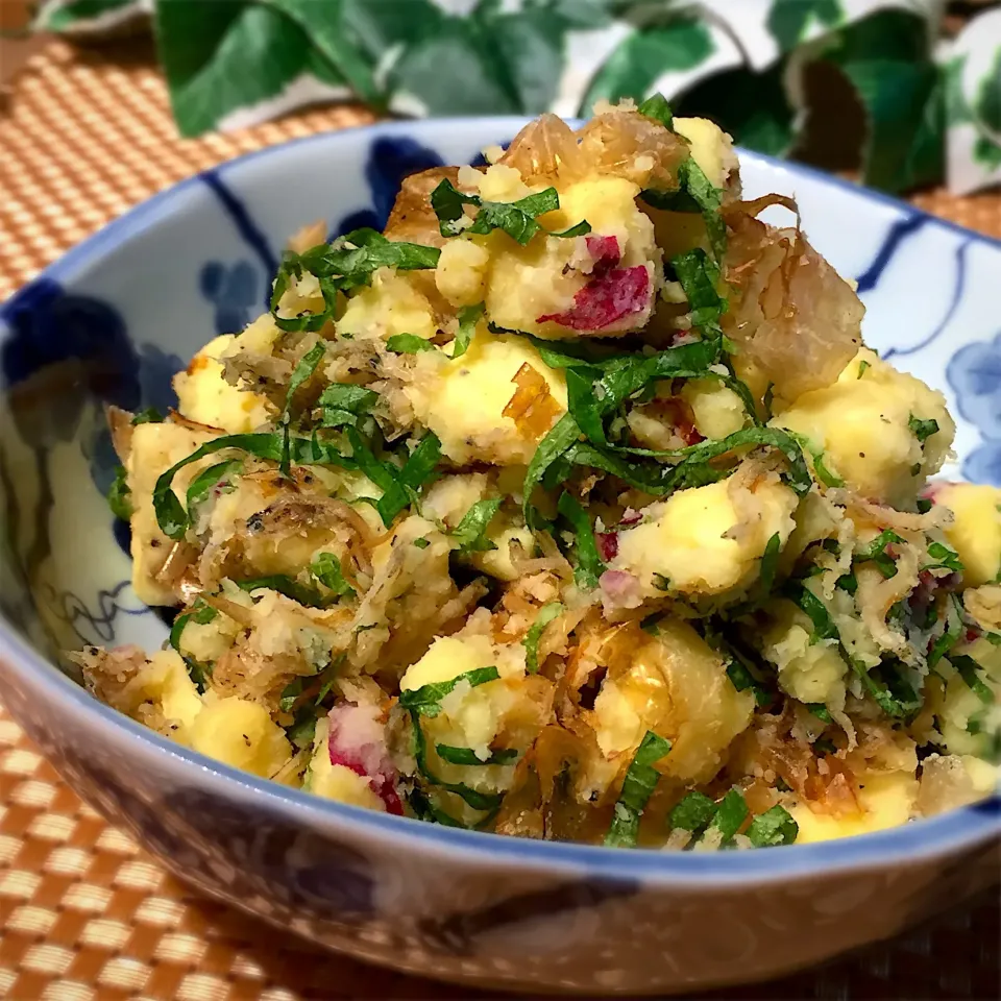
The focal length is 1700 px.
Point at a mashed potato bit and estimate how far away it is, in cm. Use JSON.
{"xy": [703, 540], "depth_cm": 20.7}
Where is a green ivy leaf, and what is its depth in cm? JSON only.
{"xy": [896, 98], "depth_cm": 39.0}
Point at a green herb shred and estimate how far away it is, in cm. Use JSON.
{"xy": [636, 790], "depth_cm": 20.9}
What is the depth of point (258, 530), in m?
0.22
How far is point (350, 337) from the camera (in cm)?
23.7
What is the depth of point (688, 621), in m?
0.21
